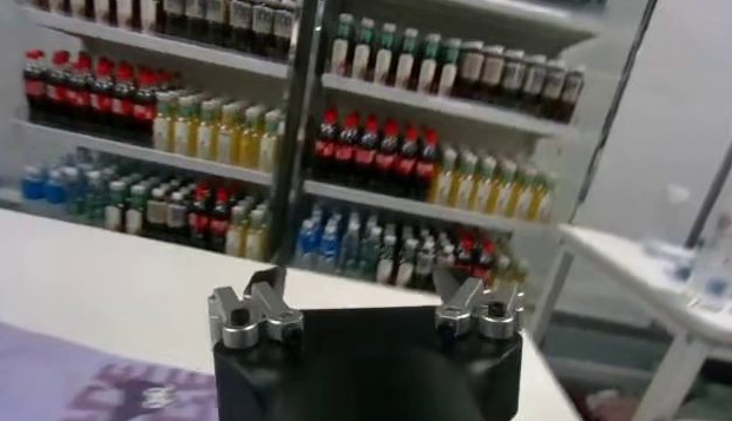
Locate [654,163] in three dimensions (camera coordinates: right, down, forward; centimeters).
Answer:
(137.8, -22.4, 181.4)

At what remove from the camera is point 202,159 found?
1.317m

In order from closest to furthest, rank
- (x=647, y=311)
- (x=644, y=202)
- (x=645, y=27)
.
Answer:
(x=647, y=311), (x=645, y=27), (x=644, y=202)

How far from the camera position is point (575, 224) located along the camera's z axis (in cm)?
126.2

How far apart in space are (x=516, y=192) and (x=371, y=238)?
0.540m

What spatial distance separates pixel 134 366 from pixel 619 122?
206.1 cm

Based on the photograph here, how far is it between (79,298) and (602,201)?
207.4cm

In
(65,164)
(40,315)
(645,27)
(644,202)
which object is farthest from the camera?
(644,202)

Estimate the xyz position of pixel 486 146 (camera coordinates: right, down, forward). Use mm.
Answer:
(513, -271, 1643)

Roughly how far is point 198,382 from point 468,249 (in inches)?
47.07

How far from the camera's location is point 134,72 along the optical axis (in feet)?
4.440

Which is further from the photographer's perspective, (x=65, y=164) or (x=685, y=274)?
(x=65, y=164)

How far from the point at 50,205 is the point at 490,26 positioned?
5.531 ft

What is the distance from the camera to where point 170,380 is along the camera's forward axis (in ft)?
1.118

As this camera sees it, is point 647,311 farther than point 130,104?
No

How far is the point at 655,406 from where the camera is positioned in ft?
2.599

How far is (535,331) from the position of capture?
127.7 centimetres

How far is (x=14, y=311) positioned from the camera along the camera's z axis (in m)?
0.381

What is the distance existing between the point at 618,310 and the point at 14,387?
2.599m

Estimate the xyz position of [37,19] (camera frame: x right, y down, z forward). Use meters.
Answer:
(-1.011, -0.586, 1.190)

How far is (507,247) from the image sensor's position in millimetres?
1502

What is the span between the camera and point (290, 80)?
3.834ft

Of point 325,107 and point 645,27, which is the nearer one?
point 645,27
